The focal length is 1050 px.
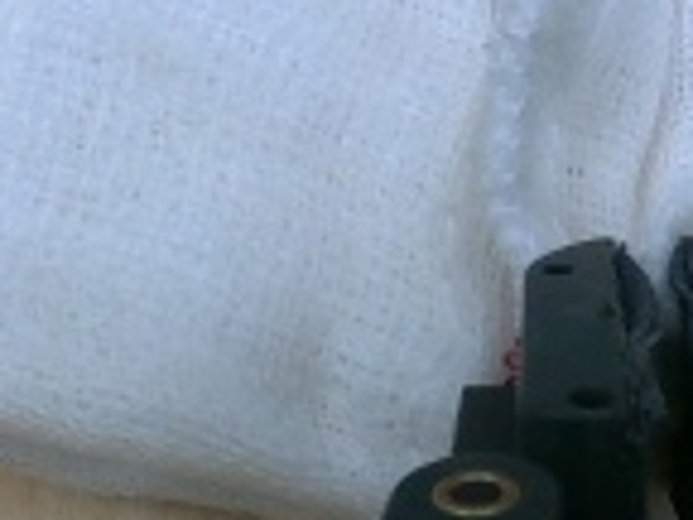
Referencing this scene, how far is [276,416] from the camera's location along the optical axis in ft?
0.325

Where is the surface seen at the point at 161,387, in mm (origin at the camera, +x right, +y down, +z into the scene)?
(-17, 12, 102)

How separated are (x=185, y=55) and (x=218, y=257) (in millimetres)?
23

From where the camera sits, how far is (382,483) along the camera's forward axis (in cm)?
9.7

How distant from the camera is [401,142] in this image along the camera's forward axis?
0.107 metres

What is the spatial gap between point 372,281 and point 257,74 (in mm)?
25

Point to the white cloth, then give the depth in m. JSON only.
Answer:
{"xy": [103, 122], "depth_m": 0.110}

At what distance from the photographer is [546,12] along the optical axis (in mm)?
107

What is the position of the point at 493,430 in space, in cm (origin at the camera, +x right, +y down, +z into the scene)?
(1.3, 1.5, 8.8)

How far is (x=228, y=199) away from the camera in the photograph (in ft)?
0.345

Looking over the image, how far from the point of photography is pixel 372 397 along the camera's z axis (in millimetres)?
99

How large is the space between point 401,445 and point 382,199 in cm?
2.4

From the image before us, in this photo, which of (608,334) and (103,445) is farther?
(103,445)

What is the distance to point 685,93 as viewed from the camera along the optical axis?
0.343 ft

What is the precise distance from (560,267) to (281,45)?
0.037 metres

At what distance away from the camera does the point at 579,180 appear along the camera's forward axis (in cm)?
10.4
